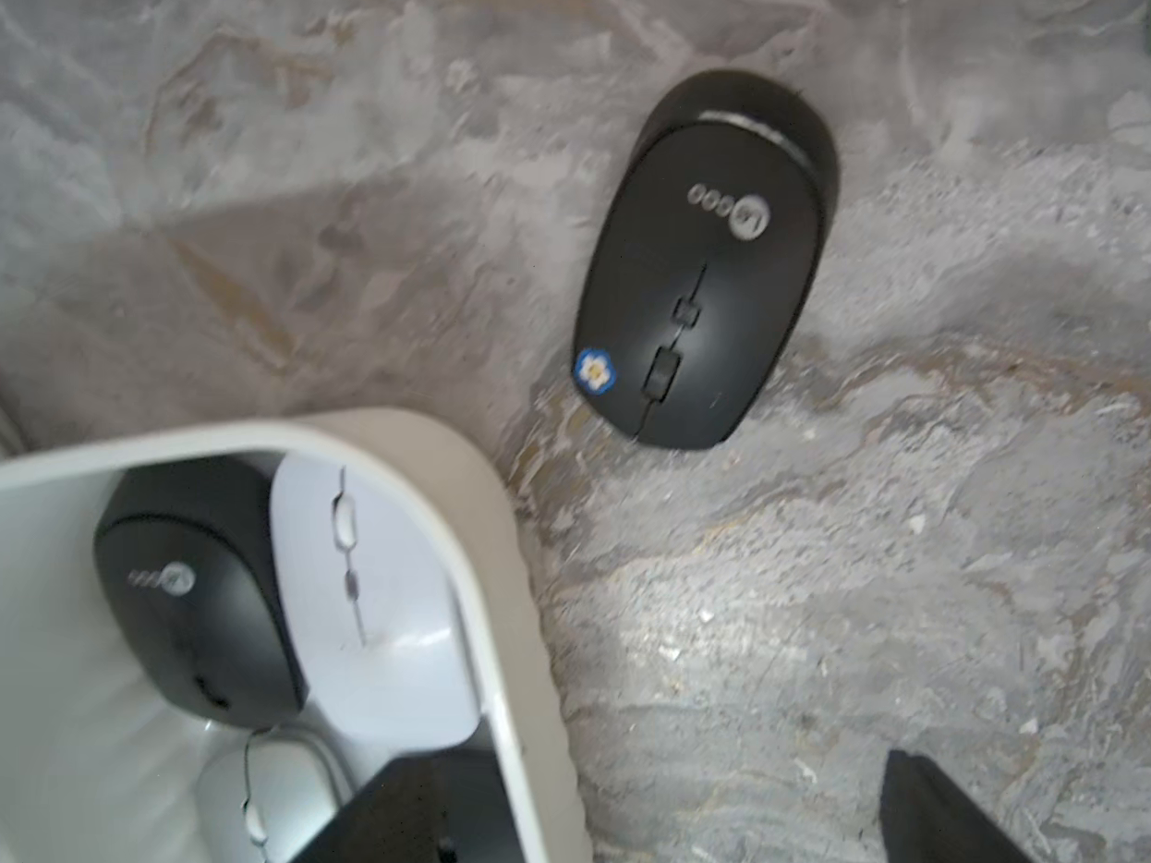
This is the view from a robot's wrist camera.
(1) Using top-left origin pixel coordinates, which of the black mouse at (714, 232) or the white mouse at (369, 606) has the minimum vertical coordinate?
Solution: the black mouse
(2) Suppose the white mouse at (369, 606) gets carried past the black mouse at (714, 232) to its far side. Would it go left or right across the image?
Solution: right
